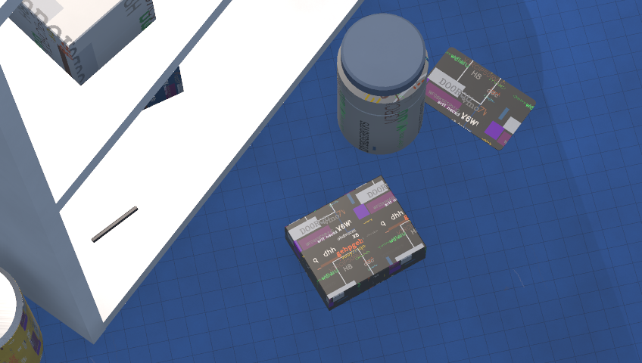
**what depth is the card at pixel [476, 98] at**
About 1.54 m.

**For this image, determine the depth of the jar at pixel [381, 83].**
Around 1.41 m.

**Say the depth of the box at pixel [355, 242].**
Close to 1.47 m.

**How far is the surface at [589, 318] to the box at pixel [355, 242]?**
My estimate is 0.19 m.

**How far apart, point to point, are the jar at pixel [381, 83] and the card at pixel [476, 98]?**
Looks like 0.16 m.

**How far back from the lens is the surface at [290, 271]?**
Roughly 1.49 m from the viewpoint.

